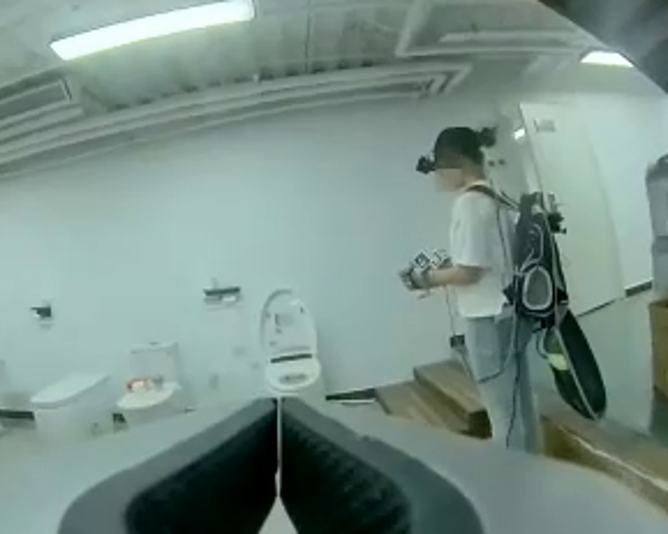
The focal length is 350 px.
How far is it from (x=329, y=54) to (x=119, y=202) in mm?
2288

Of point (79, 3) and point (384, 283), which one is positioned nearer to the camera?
point (79, 3)

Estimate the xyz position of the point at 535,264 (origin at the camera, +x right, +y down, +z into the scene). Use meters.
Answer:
(0.730, -0.001, 1.218)

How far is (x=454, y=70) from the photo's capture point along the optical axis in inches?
105.73

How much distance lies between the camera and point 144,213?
2764mm

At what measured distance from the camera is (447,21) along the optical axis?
2.257m

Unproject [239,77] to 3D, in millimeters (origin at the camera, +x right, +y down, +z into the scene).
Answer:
(-804, -1681, 2754)

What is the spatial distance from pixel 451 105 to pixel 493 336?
8.414ft

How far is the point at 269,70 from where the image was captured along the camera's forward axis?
108.45 inches

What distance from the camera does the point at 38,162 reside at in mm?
2600

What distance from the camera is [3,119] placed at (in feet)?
6.502

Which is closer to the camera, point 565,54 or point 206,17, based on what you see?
point 206,17

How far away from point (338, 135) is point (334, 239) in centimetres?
93.0

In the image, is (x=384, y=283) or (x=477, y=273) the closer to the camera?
(x=477, y=273)

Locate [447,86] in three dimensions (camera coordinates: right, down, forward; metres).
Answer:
(1.075, -1.618, 2.951)

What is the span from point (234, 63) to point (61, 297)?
2645mm

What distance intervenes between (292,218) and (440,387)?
1725mm

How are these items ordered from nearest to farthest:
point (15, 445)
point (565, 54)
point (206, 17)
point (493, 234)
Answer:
point (493, 234), point (206, 17), point (15, 445), point (565, 54)

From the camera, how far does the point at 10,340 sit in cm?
257.0

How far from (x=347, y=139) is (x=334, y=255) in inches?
40.55

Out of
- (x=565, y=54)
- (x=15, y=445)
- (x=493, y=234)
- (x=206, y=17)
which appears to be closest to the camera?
(x=493, y=234)

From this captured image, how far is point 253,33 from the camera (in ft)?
7.333

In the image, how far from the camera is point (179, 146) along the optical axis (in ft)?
9.241
